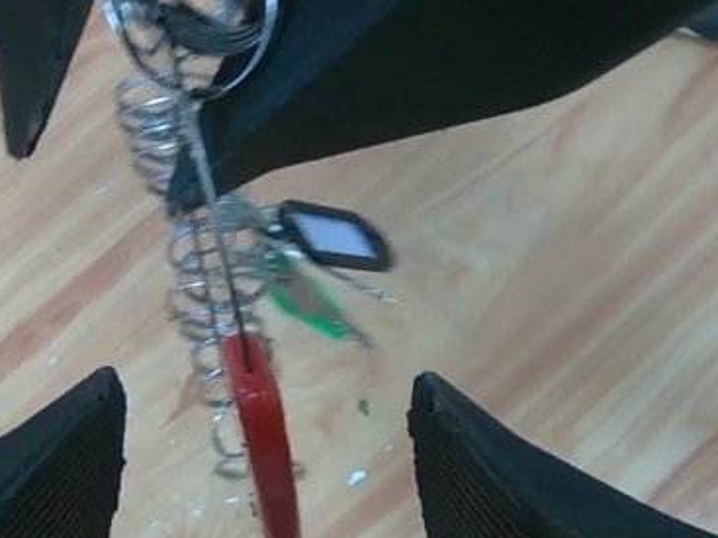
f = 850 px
Operator: What distance separates point (x=366, y=294) from the camera?
Robot: 323 millimeters
Operator: How much distance lies between point (x=366, y=294) and point (x=47, y=51), point to point?
Robot: 240 millimeters
Operator: Which is farther away in this picture, point (x=578, y=319) or point (x=47, y=51)?
Robot: Point (x=578, y=319)
Operator: Which is farther from the spot the photo was taken from, point (x=621, y=513) or point (x=521, y=157)?
Robot: Point (x=521, y=157)
Operator: What's the camera's distance to point (x=572, y=374)?
Robot: 308 millimeters
Operator: please estimate depth for point (x=65, y=161)
Robot: 354 millimeters
